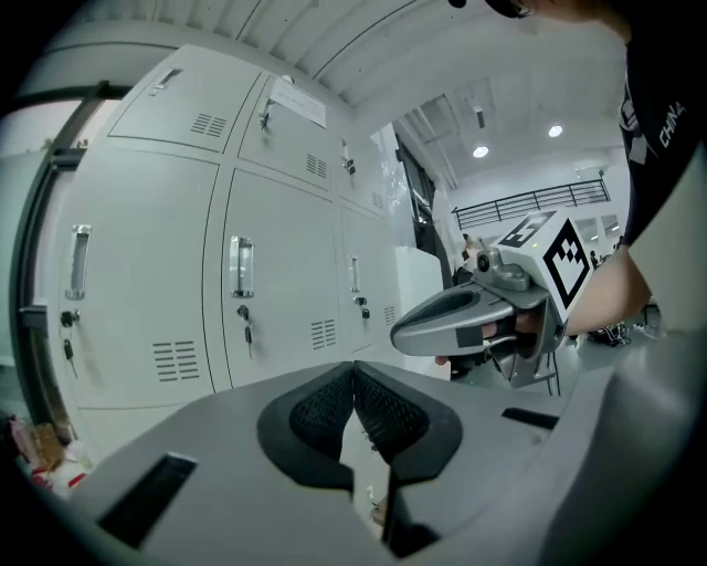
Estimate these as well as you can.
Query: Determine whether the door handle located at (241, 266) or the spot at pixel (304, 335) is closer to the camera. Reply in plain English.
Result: The door handle located at (241, 266) is closer.
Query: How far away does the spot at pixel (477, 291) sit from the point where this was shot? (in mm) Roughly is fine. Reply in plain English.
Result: It's roughly 159 mm from the lens.
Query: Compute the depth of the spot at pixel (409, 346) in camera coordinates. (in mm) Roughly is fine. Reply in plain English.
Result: 148 mm from the camera.
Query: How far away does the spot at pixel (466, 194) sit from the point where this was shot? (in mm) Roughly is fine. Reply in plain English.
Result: Its depth is about 5129 mm.
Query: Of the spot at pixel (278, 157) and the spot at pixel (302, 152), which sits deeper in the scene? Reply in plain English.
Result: The spot at pixel (302, 152) sits farther back.
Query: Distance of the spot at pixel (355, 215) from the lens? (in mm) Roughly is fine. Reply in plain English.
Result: Around 511 mm.
